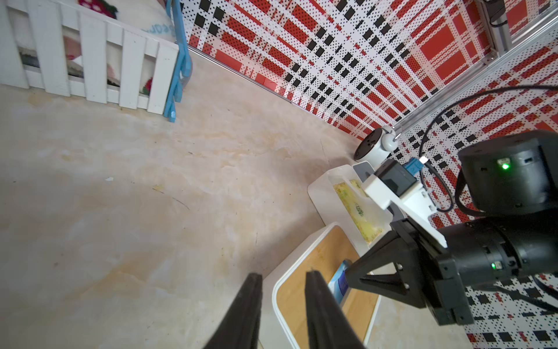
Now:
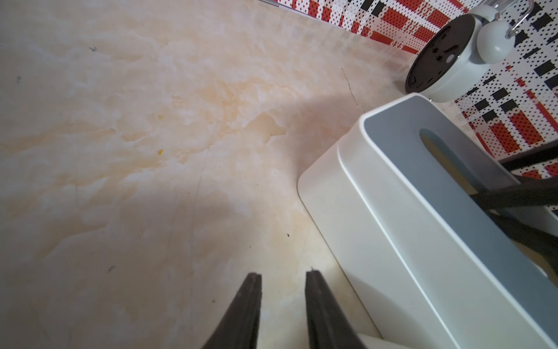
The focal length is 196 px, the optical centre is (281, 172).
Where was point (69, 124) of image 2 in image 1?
[223, 133]
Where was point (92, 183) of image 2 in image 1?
[230, 153]
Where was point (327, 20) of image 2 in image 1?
[315, 113]
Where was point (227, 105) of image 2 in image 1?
[270, 141]
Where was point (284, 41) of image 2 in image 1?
[293, 120]
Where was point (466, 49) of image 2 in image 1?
[378, 142]
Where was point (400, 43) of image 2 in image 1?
[356, 133]
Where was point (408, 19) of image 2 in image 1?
[359, 122]
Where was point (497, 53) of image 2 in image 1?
[390, 147]
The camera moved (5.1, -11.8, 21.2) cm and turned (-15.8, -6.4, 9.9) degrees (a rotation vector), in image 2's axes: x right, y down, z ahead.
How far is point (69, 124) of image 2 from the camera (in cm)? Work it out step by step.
Match in image 1: (223, 133)
Lens distortion: small
With the camera's turn undone = (223, 133) rotated by (15.8, 6.4, -9.9) degrees = (231, 84)
Disparity in x = 231 - 69 = 162 px
Pixels from centre = 231 - 281 = -50 px
Depth = (focal length × move right - pixels from centre × move ahead) / disparity = (196 × 5.1 - (-50) × 21.2) / 162 = (999.6 - (-1060)) / 162 = 2059.6 / 162 = 12.7 cm
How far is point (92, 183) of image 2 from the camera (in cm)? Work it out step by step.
Match in image 1: (230, 153)
Lens distortion: small
With the camera's turn undone = (230, 153) rotated by (15.8, 6.4, -9.9) degrees = (243, 105)
Disparity in x = 243 - 92 = 151 px
Pixels from centre = 243 - 281 = -38 px
Depth = (focal length × move right - pixels from centre × move ahead) / disparity = (196 × 5.1 - (-38) × 21.2) / 151 = (999.6 - (-805.6)) / 151 = 1805.2 / 151 = 12.0 cm
